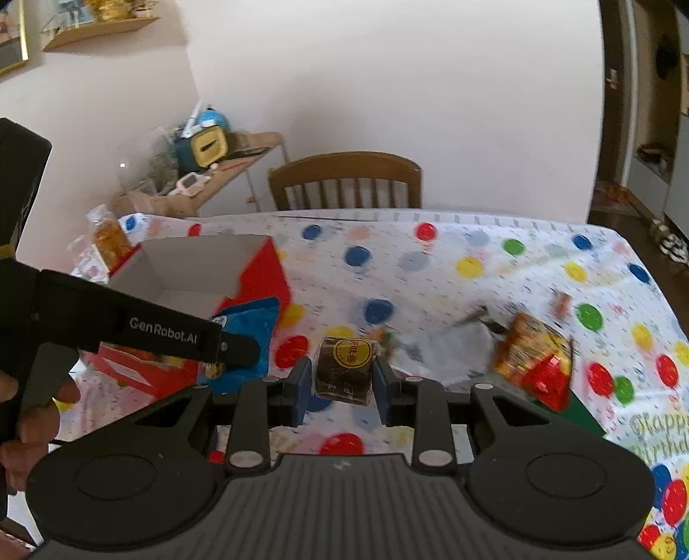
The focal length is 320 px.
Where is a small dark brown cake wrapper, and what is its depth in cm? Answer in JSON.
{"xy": [344, 370], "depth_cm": 13.3}
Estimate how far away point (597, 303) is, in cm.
34.4
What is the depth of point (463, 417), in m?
0.09
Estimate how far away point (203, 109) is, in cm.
108.1
